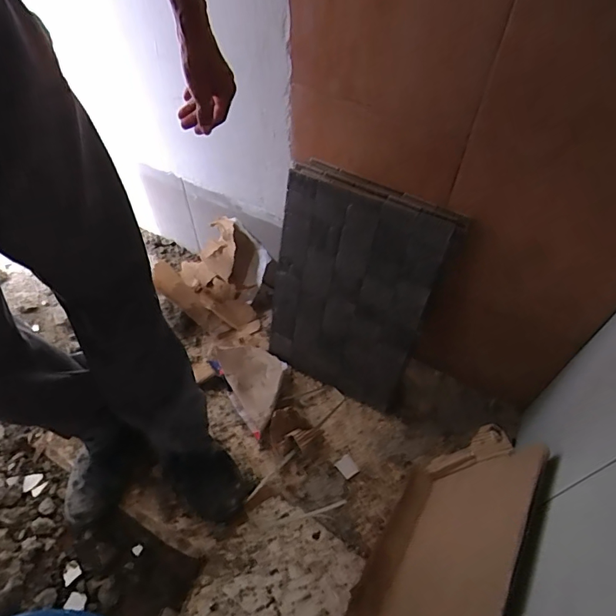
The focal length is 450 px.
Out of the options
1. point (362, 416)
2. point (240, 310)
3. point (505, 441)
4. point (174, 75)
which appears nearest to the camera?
point (505, 441)

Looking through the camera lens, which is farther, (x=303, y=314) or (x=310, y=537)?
(x=303, y=314)

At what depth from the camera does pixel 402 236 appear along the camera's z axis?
0.746 m

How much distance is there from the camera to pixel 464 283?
0.917 meters

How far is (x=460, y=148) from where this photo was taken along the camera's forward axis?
65.1cm

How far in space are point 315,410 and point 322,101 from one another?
625 millimetres

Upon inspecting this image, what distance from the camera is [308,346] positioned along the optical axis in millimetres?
966

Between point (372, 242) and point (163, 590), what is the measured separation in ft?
2.285

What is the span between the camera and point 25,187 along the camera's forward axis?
49.5cm

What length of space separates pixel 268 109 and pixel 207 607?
84.6cm

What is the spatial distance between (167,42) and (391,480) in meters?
0.909

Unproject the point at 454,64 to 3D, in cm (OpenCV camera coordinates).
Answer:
(18.3, -30.4, 56.5)

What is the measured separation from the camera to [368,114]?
0.693 metres

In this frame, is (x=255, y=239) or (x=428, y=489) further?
(x=255, y=239)

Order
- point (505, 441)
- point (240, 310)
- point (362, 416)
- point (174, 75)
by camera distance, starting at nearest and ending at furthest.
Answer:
point (505, 441)
point (174, 75)
point (362, 416)
point (240, 310)

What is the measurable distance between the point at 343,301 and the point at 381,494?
0.384m

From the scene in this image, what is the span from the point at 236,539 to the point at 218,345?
40.1 cm

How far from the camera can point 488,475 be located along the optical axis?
2.512 ft

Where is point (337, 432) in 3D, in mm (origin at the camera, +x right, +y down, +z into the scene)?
(64, 270, 979)

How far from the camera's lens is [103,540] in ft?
2.691

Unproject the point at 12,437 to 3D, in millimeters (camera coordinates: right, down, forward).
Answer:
(-598, 263, 919)

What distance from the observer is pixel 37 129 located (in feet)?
1.599

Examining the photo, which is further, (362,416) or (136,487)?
(362,416)
